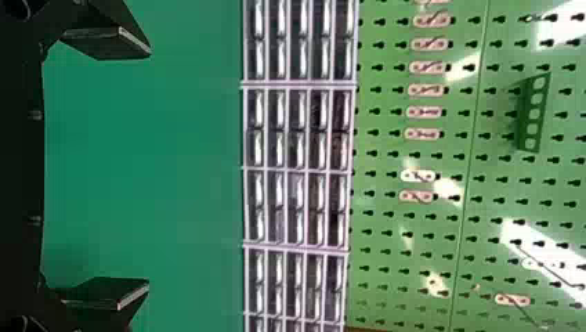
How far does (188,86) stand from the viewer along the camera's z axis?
1.292 ft

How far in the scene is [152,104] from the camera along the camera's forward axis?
0.320 meters

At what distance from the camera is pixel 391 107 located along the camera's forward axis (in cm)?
70.3

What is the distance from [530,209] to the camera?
0.692 metres

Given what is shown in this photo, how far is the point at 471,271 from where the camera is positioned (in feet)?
2.417

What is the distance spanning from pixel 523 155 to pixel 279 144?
558mm

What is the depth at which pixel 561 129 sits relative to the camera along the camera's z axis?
2.144ft

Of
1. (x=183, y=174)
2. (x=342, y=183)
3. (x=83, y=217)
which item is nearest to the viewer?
(x=83, y=217)

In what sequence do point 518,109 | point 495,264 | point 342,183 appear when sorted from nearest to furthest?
1. point 342,183
2. point 518,109
3. point 495,264

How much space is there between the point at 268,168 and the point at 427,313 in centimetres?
57.3

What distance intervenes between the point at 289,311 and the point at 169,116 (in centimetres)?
50.4

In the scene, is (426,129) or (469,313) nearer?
(426,129)

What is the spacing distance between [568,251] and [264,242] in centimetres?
70.9

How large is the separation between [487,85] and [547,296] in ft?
1.751

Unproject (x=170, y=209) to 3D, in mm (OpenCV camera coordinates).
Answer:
(-151, 50, 363)

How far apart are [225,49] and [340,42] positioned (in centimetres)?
21.0

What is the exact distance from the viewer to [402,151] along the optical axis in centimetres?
71.6

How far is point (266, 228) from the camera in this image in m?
0.635

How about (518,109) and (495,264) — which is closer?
(518,109)

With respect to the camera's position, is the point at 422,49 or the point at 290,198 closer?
the point at 290,198

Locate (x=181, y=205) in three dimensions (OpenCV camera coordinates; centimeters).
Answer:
(-14.7, 4.8, 39.0)

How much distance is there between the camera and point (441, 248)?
2.424 feet

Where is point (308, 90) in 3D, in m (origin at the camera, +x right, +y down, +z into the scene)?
(0.028, -0.150, 0.573)
